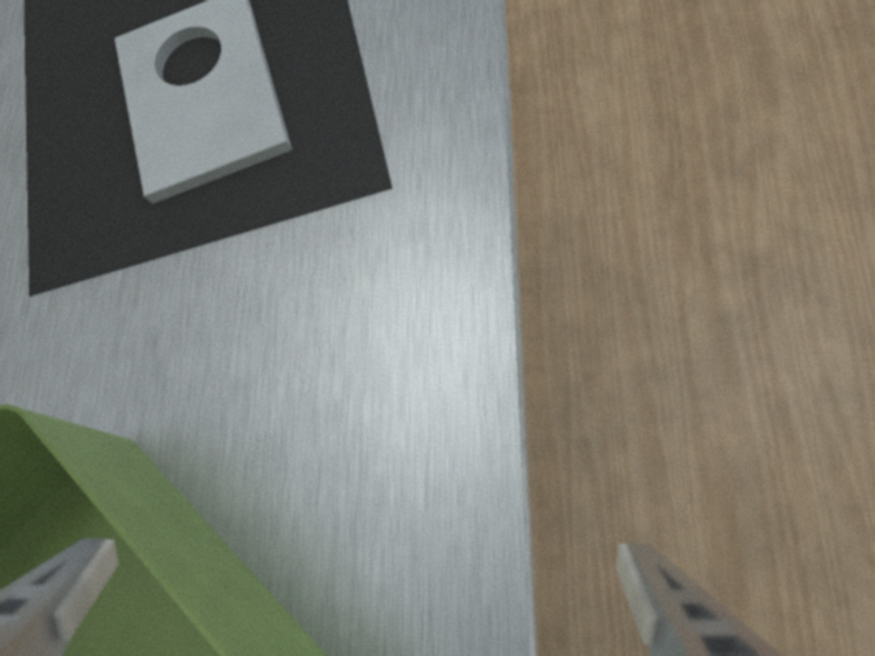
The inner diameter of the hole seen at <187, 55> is 0.040 metres.
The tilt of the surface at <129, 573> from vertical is 90 deg.
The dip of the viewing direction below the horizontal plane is 69 deg.
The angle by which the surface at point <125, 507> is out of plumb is 0 deg.
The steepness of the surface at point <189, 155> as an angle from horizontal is 0 deg.
